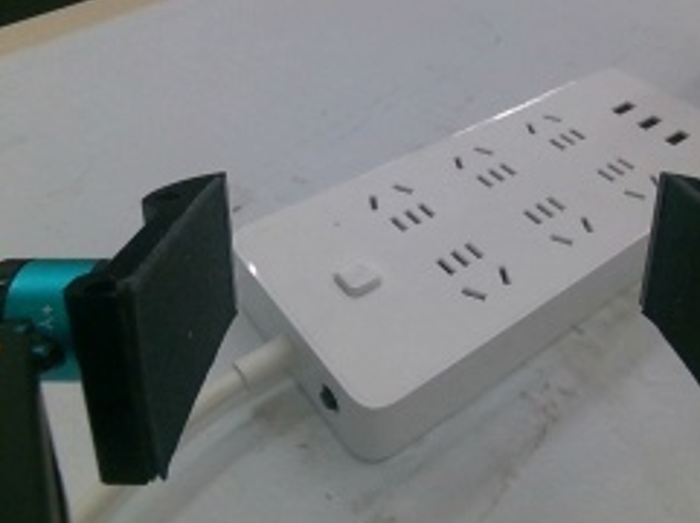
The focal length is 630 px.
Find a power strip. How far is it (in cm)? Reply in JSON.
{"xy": [437, 265], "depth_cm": 21.0}
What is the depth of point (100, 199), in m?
0.276
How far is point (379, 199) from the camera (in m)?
0.235
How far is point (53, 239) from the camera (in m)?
0.256
